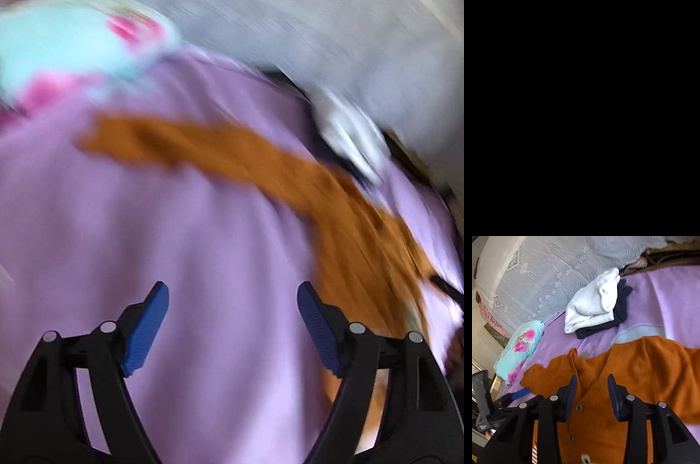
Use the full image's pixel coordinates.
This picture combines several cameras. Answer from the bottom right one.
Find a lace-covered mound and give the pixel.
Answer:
(541, 271)

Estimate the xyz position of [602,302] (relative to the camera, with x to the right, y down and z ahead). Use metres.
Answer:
(0.037, -0.111, 0.236)

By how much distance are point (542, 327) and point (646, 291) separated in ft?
2.027

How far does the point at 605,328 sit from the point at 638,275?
25.2cm

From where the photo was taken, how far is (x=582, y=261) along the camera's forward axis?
0.395m

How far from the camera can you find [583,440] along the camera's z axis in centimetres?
12.7

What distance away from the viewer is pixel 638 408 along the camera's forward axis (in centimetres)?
6.1

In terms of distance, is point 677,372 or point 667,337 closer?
point 677,372

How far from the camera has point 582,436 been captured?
13.4 centimetres

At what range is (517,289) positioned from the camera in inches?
22.45

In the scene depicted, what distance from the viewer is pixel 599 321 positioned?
0.268 meters

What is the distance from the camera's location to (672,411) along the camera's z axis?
0.051 meters

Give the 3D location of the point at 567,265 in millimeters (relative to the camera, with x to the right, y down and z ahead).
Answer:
(-103, -441, 433)

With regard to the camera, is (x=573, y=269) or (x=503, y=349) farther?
(x=503, y=349)

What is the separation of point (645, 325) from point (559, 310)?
0.597 metres

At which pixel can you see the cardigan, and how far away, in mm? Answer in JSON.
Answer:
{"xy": [664, 369], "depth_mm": 112}

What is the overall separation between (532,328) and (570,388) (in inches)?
24.97

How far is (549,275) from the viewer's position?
49.6 cm

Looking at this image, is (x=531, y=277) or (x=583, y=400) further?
(x=531, y=277)
